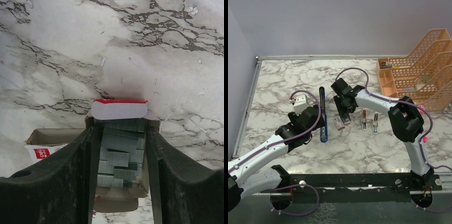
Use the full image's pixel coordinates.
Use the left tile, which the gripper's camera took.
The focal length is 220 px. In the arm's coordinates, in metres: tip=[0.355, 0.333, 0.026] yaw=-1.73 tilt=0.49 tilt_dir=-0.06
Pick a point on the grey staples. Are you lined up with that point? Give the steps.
Grey staples: at (122, 147)
Going straight down, the gripper lands at: (122, 129)
Gap right in the image ≈ -0.001 m
Gap up in the image ≈ -0.013 m
Image right, in the arm's axes = (cos(yaw), sin(yaw)) = (cos(-1.73), sin(-1.73)) = (-0.159, -0.987)
Image up, in the arm's axes = (-sin(yaw), cos(yaw)) = (0.987, -0.159)
Move = gap right · image right + gap up · image up = -0.001 · (-0.159, -0.987) + (-0.013) · (0.987, -0.159) = (-0.013, 0.003) m
New position = tip + move = (0.355, 0.333) + (-0.013, 0.003) = (0.342, 0.336) m
Distance to move = √((-0.013)² + 0.003²) = 0.013 m
Lined up (within 0.02 m)? 0.013 < 0.02, so yes
